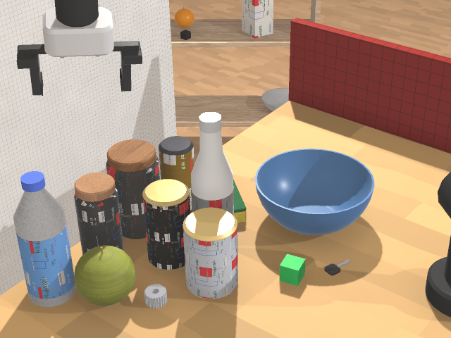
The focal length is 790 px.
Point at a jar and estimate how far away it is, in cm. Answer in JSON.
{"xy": [98, 211], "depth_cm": 109.7}
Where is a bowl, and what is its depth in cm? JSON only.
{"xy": [314, 190], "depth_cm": 130.1}
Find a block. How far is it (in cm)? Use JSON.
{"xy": [292, 270], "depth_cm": 111.5}
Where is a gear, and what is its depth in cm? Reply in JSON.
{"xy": [156, 296], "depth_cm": 108.6}
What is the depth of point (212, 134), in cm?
106.9
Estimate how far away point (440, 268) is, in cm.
109.9
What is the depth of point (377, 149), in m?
1.44
